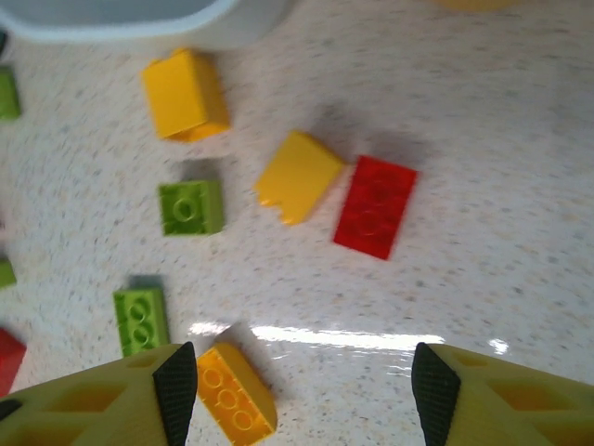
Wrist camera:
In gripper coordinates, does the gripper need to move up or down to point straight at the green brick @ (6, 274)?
Down
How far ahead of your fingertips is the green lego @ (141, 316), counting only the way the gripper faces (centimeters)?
12.5 centimeters
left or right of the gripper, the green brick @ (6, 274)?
Left
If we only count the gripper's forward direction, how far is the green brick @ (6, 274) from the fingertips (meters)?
0.163 meters
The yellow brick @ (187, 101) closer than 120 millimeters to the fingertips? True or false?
False
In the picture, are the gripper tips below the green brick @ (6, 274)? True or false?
True
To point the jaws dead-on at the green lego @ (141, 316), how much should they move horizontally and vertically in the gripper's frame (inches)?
Left by 4.3 inches, down by 3.6 inches
